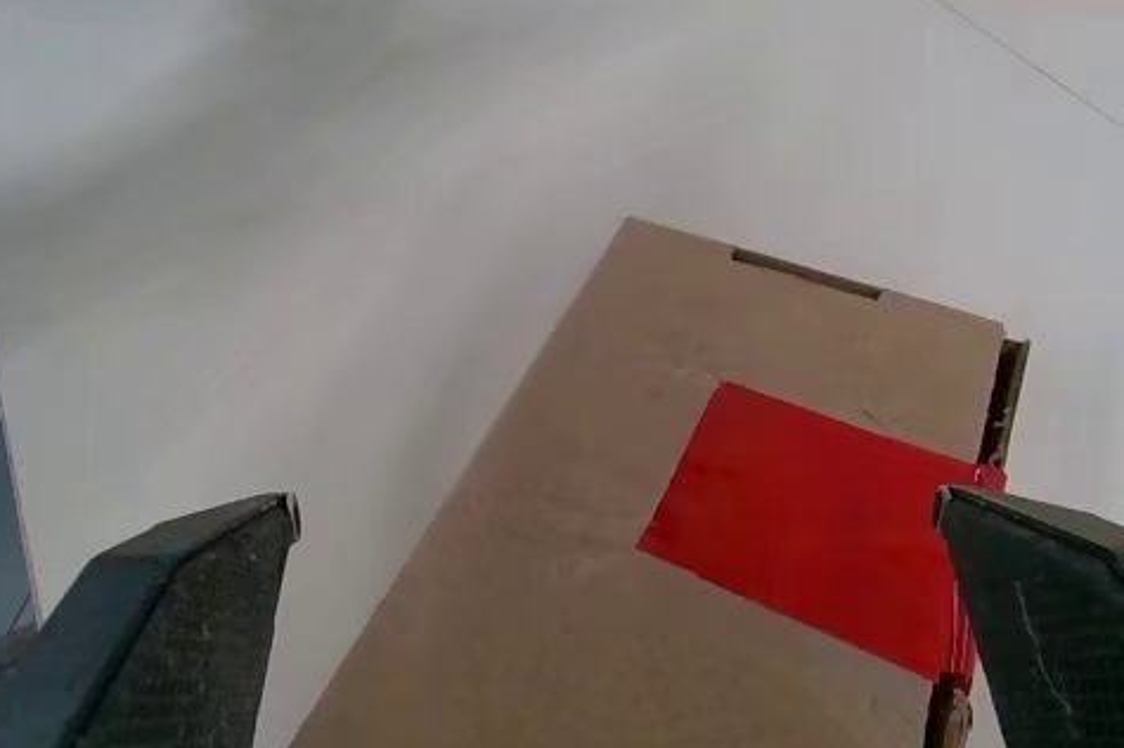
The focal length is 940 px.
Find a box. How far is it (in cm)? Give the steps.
Position in the image: (632, 742)
Edges: (410, 559), (966, 715)
Span in the image = √((966 - 410)² + (715 - 559)²) = 577 px
True span ≈ 8.8 cm
Depth = focal length · true span / span in the image = 940 · 8.8 / 577 = 14.3 cm
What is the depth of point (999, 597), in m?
0.090
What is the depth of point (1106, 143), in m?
0.337
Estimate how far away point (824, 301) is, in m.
0.198
